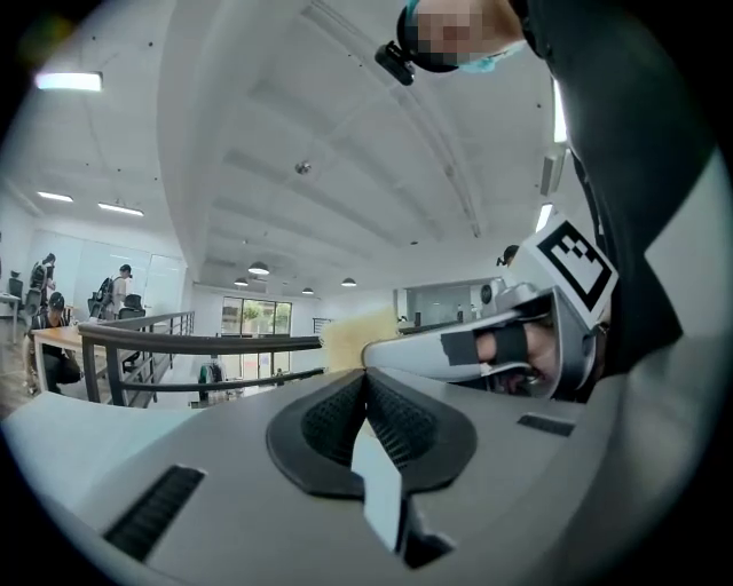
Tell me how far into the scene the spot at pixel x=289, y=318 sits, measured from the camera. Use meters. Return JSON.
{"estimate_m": 5.943}
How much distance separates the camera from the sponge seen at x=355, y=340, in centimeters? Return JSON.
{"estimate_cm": 13.5}
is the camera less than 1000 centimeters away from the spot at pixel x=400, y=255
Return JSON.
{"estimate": true}
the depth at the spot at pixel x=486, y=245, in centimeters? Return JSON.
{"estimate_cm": 453.1}
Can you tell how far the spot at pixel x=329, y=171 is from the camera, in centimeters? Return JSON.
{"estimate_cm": 272.5}
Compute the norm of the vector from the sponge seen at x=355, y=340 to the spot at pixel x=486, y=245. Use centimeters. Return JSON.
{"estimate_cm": 587.5}
